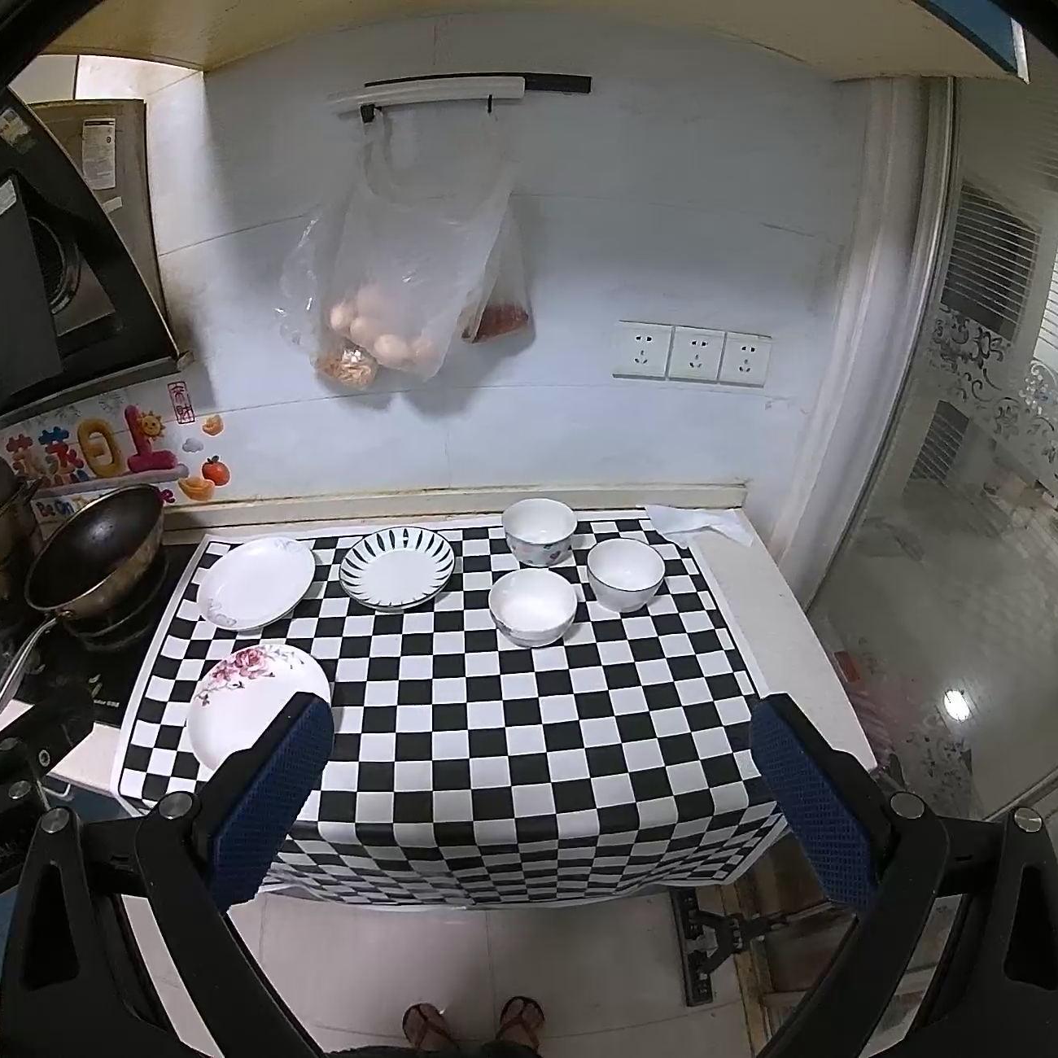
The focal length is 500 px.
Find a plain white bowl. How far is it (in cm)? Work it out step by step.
Pixel: (537, 526)
Opposite edges: (505, 532), (573, 532)
Size in pixels = 573 - 505 = 68 px
Physical size ≈ 10.1 cm
Depth = focal length · physical size / size in pixels = 500 · 10.1 / 68 = 74.3 cm
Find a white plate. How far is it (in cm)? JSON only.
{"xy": [257, 582], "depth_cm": 72.2}
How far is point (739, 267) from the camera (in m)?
0.616
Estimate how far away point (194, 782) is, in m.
0.454
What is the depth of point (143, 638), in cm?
59.3
